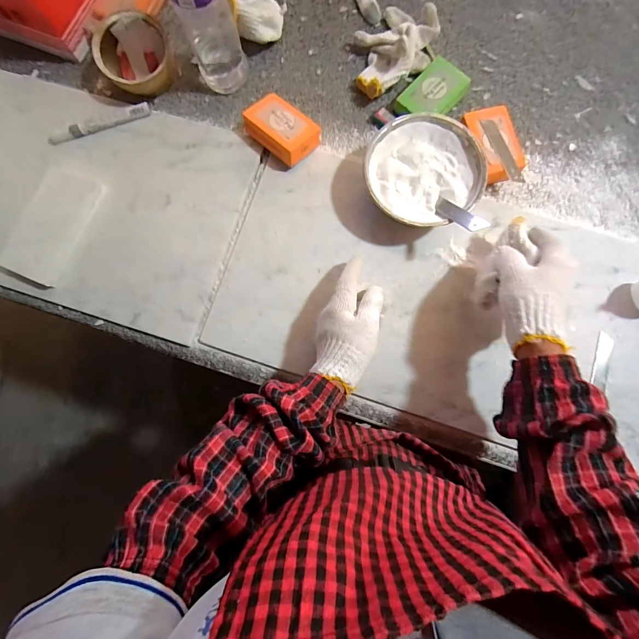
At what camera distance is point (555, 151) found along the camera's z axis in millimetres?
493

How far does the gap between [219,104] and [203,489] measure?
0.52 metres

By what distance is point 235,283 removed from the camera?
1.502ft

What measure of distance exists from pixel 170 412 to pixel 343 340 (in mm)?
1197

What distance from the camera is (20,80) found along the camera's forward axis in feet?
1.70

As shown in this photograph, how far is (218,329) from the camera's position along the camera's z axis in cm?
45.0

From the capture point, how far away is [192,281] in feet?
1.50

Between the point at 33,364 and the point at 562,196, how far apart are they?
175.5 cm

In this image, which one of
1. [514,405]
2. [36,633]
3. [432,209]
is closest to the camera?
[36,633]

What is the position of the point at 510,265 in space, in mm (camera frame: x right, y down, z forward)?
(198, -56, 357)

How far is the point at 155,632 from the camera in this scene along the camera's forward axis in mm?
190

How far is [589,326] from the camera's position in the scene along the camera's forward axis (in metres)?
0.44

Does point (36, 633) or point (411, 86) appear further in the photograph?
point (411, 86)

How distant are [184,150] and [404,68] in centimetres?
32.8

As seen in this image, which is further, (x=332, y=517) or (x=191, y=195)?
(x=191, y=195)

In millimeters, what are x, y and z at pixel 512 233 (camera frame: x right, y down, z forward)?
(229, -102, 408)

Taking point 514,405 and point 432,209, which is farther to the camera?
point 432,209

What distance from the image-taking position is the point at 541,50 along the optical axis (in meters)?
0.52

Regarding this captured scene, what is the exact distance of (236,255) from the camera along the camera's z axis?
0.47m

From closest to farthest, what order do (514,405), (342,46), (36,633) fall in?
(36,633) < (514,405) < (342,46)

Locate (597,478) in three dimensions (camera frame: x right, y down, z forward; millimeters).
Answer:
(217, 124, 269)

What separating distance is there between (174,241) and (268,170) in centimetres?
16.3

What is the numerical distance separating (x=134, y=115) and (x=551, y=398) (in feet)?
2.03
